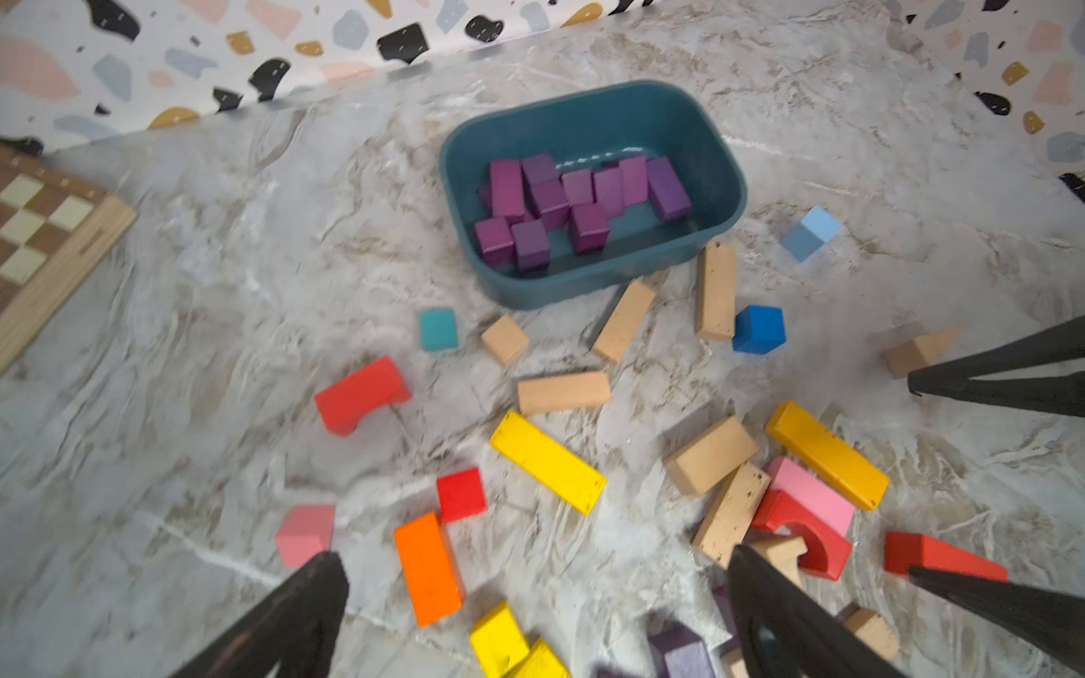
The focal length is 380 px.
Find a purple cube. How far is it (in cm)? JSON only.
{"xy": [668, 196], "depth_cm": 37.4}
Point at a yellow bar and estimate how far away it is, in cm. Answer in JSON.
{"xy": [559, 469], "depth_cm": 28.4}
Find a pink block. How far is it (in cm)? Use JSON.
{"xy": [793, 481], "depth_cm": 29.2}
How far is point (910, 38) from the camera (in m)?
0.51
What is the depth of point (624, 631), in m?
0.27
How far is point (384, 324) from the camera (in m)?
0.33
